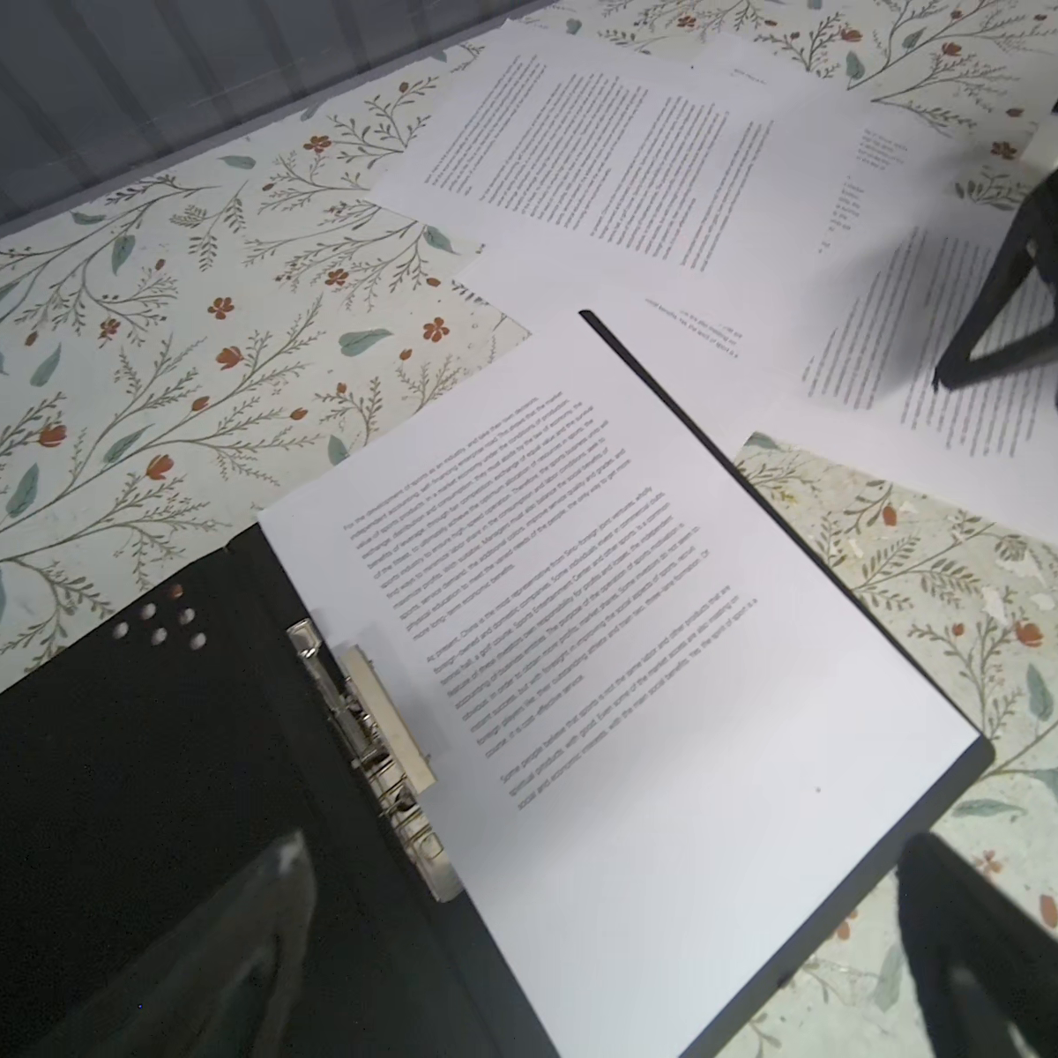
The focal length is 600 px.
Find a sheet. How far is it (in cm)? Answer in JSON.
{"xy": [576, 600], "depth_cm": 29.6}
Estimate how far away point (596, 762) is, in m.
0.267
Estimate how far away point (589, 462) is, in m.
0.325
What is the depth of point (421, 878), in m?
0.251
